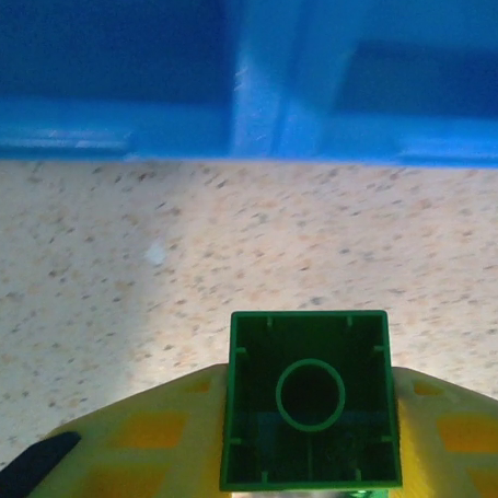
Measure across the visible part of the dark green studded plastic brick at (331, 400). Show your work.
Physical span ≈ 3.0 cm
Endpoints: (227, 401), (394, 400)
Span in pixels = √((394 - 227)² + (401 - 400)²) = 167 px
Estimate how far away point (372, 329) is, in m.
0.091
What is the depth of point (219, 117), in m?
0.121
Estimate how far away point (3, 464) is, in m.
0.174
